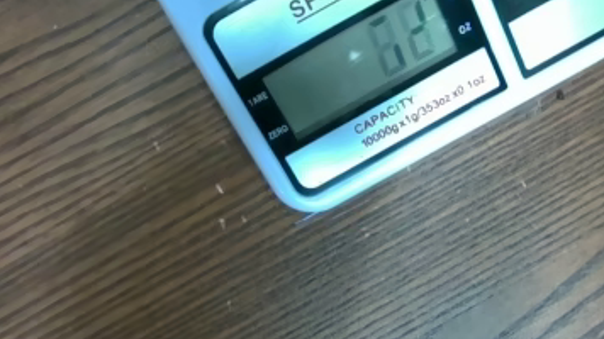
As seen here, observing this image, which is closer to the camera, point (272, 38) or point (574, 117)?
point (272, 38)

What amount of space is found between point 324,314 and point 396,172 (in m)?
0.053

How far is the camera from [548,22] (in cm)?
15.2

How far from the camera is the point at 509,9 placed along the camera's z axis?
15.1cm

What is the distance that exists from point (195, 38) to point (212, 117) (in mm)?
30

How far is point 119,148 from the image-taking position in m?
0.174

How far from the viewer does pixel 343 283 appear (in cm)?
18.0

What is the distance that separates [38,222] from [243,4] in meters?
0.093

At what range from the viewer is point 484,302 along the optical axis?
181mm

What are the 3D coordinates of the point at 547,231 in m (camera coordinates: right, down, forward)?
(0.083, 0.021, 0.177)

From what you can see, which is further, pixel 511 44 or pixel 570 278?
pixel 570 278

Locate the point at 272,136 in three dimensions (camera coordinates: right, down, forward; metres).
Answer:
(-0.008, -0.009, 0.156)

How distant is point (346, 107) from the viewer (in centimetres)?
15.5

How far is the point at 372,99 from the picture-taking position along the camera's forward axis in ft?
0.507

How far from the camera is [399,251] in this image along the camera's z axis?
0.586ft

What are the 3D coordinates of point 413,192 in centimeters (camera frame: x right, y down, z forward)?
(3.6, 0.7, 17.6)

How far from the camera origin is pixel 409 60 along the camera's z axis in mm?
153

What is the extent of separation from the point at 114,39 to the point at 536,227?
0.475ft

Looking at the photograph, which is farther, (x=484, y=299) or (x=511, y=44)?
(x=484, y=299)

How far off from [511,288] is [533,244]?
0.056 ft
